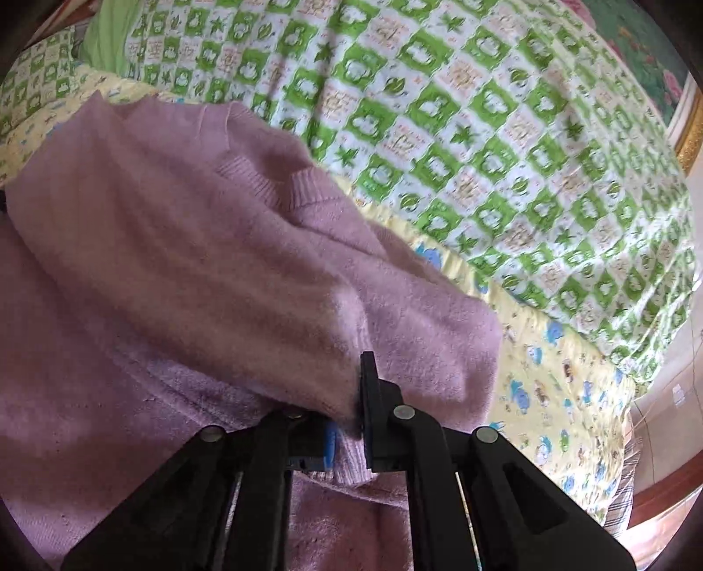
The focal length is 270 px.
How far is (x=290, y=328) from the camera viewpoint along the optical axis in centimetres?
10.2

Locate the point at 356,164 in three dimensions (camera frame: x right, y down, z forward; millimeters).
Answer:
(9, -129, 259)

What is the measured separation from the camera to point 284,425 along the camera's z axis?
2.83 inches

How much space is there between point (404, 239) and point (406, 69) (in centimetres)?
16.8

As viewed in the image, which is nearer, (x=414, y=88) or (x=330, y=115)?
(x=414, y=88)

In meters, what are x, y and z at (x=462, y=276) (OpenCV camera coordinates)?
(0.119, -0.014, 0.263)

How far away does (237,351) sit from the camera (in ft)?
0.303

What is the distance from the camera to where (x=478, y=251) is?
0.270 metres

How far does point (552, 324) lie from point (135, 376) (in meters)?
0.404

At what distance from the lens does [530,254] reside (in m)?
0.249

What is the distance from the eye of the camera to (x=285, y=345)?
3.85 inches

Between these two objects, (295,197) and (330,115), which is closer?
(295,197)

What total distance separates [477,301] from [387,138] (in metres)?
0.172

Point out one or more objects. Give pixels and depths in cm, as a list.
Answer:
- checked sheet [505, 145]: 20.1 cm

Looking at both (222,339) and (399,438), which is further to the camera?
(222,339)

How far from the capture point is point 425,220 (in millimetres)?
275

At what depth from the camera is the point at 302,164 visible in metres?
0.203

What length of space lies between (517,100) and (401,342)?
0.249m
